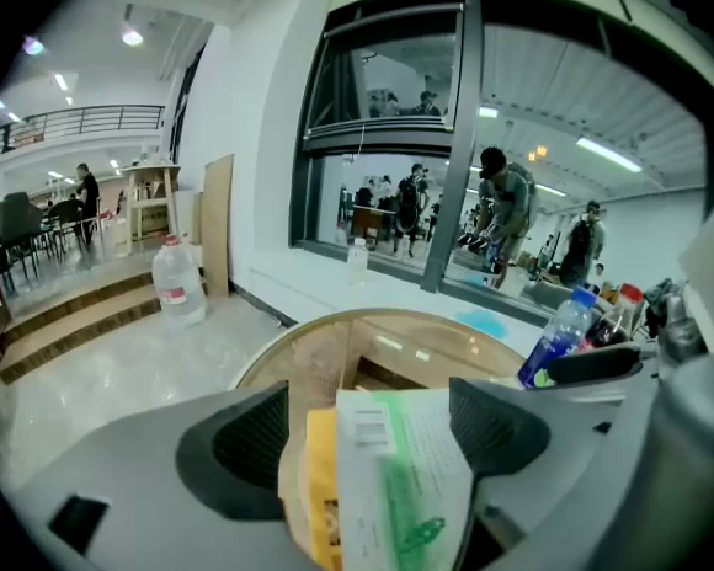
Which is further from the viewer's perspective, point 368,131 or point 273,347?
point 368,131

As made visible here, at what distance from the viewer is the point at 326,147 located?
2.916 feet

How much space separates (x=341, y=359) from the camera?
493 millimetres

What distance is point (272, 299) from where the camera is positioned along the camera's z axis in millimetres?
1018

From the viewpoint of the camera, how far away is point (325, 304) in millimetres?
719

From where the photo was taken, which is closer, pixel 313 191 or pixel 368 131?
pixel 368 131

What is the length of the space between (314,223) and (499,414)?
1.365 m

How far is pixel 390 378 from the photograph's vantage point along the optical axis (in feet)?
2.254

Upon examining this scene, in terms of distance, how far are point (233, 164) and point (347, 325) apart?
1260mm

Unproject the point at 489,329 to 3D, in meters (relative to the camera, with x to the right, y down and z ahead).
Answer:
(0.460, 0.151, 0.547)

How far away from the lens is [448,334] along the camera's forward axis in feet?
1.504

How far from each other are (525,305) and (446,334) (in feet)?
1.755

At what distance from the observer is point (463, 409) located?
6.6cm

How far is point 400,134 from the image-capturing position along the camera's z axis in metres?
0.676

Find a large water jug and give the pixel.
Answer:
(177,282)

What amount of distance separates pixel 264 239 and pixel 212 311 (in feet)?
2.022

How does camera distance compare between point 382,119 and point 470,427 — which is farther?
point 382,119

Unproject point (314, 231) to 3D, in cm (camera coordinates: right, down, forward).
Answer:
(-30.6, -38.4, 129.4)
